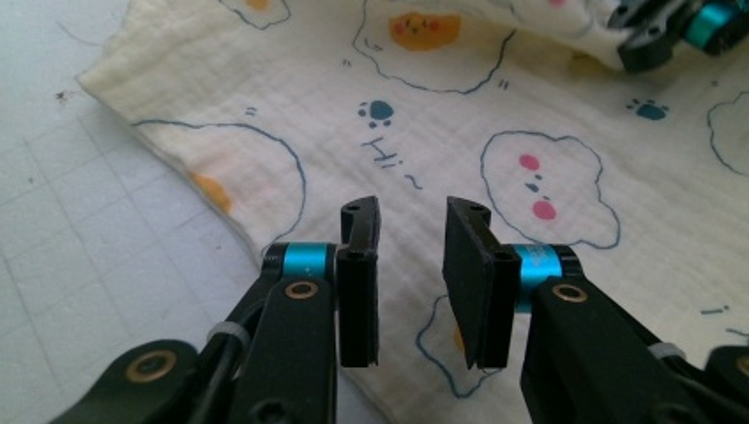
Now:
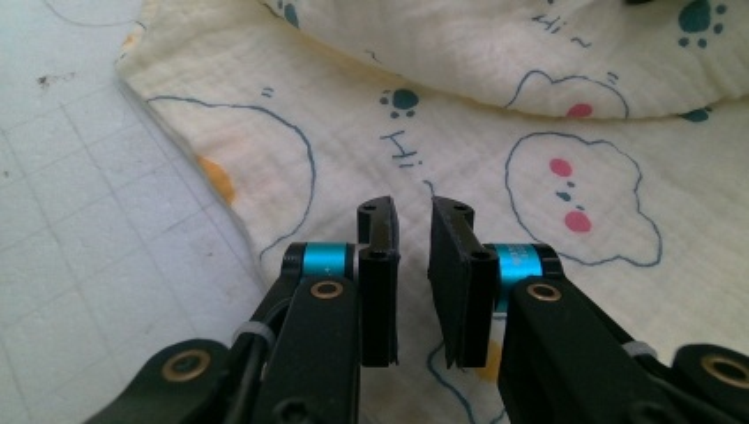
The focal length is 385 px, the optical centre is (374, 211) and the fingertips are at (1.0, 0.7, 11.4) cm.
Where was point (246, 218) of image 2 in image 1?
[244, 222]
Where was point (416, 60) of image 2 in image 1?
[390, 74]
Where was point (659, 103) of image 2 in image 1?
[621, 101]
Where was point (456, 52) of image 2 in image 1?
[428, 63]
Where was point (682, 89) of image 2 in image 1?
[641, 88]
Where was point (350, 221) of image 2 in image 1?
[337, 220]
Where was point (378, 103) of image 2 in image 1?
[357, 115]
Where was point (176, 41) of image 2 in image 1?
[152, 56]
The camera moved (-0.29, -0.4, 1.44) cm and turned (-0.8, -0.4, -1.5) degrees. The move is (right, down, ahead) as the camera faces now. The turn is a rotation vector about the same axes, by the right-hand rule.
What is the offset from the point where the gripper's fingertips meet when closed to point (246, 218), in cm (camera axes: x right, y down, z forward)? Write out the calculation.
Same point in image 1: (244, 222)
Lens distortion: small
Without the rotation = (244, 222) rotated by (0.8, 0.4, 1.5) degrees = (247, 213)
Shift in y = 213 - 218 = -5 px, too small to triangulate
Depth by eye ~ 12.0 cm
Right of the camera = (x - centre x) * depth / focal length = (246 - 374) * 12.0 / 385 = -4.0 cm
Down from the camera = (y - centre y) * depth / focal length = (218 - 211) * 12.0 / 385 = 0.2 cm
From the fingertips = (right, down, depth) - fingertips = (-4.0, 0.2, 12.0) - (1.0, 0.7, 11.4) = (-5.0, -0.5, 0.6) cm
Between the fingers? maybe
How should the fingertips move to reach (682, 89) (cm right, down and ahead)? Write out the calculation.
Same point in image 1: (641, 88)
Lens distortion: small
Without the rotation = (641, 88) rotated by (0.8, 0.4, 1.5) degrees = (649, 89)
Shift in x = 649 - 682 = -33 px
Pixels from centre = 649 - 374 = 275 px
Depth = (focal length * move right - pixels from centre * move ahead) / shift = (385 * (-0.29) - 275 * 1.44) / (-33) = (-111.65 - 396) / (-33) = -507.65 / (-33) = 15.4 cm
Right of the camera ~ 12.5 cm
Down from the camera ~ -5.0 cm
From the fingertips = (right, down, depth) - fingertips = (12.5, -5.0, 15.4) - (1.0, 0.7, 11.4) = (11.5, -5.7, 4.0) cm
Between the fingers? no
